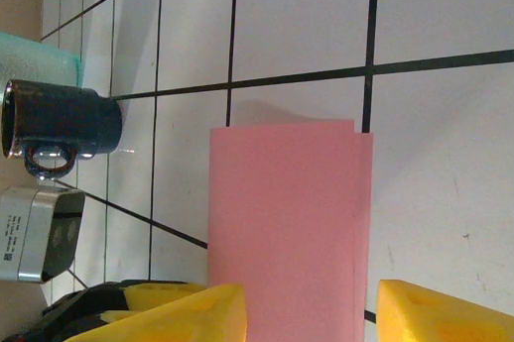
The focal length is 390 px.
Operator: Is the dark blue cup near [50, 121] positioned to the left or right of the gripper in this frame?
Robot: Left.
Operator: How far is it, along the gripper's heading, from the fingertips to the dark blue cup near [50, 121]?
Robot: 217 mm.
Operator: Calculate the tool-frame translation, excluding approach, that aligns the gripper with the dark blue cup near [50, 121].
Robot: Left by 200 mm, down by 38 mm.
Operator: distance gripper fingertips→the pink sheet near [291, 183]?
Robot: 99 mm.
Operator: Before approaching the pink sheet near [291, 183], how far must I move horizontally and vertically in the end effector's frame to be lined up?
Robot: Left by 7 mm, down by 24 mm.
